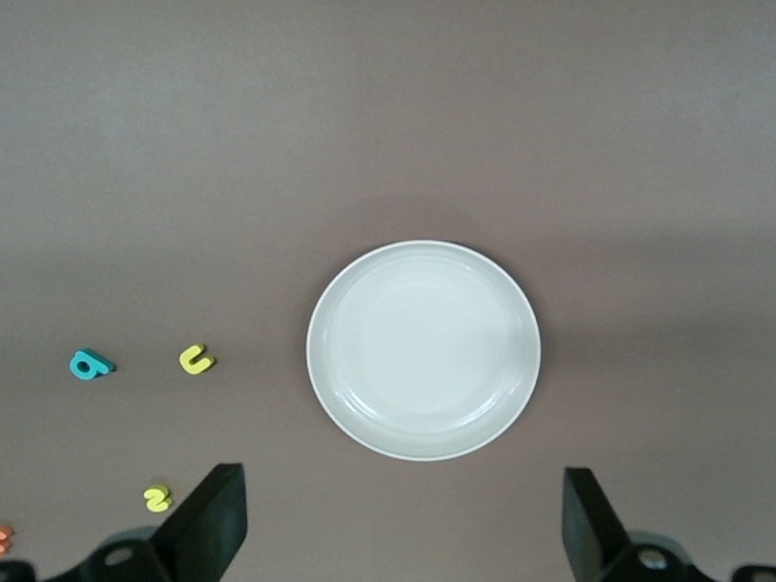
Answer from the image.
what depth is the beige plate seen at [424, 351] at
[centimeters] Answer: 47.9 cm
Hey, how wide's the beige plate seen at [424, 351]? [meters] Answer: 0.199 m
